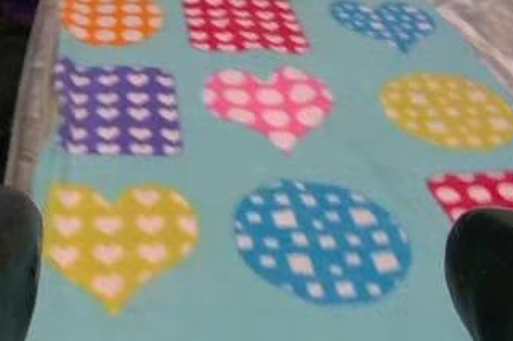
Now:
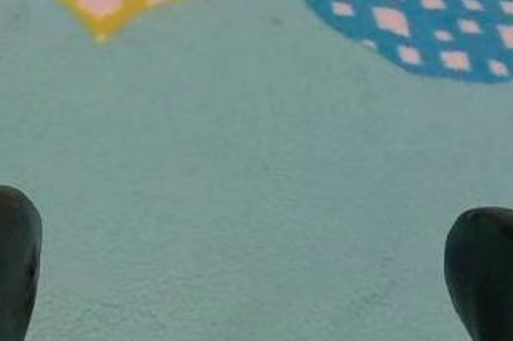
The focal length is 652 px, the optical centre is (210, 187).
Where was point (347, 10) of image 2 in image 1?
[270, 260]
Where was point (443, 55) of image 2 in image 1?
[337, 286]
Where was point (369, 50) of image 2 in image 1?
[288, 292]
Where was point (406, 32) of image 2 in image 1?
[311, 272]
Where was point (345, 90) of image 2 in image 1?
[276, 325]
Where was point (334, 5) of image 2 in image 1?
[261, 258]
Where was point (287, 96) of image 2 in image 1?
[239, 337]
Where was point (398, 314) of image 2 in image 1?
out of view
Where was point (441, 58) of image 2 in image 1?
[336, 289]
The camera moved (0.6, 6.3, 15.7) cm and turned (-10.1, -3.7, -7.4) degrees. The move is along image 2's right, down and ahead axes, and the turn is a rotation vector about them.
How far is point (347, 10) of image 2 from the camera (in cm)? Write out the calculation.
Same point in image 1: (270, 260)
Lens distortion: small
Without the rotation = (270, 260) rotated by (10.1, 3.7, 7.4) degrees = (310, 155)
Disparity in y = 155 − 10 = 145 px
Pixels from centre = 155 − 187 = -32 px
Depth = (focal length × move down − pixels from centre × move ahead) ÷ disparity = (652 × 6.3 − (-32) × 15.7) ÷ 145 = (4107.6 − (-502.4)) ÷ 145 = 4610 ÷ 145 = 31.8 cm
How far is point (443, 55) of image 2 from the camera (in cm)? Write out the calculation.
Same point in image 1: (337, 286)
Lens distortion: small
Without the rotation = (337, 286) rotated by (10.1, 3.7, 7.4) degrees = (373, 189)
Disparity in y = 189 − 55 = 134 px
Pixels from centre = 189 − 187 = 2 px
Depth = (focal length × move down − pixels from centre × move ahead) ÷ disparity = (652 × 6.3 − 2 × 15.7) ÷ 134 = (4107.6 − 31.4) ÷ 134 = 4076.2 ÷ 134 = 30.4 cm
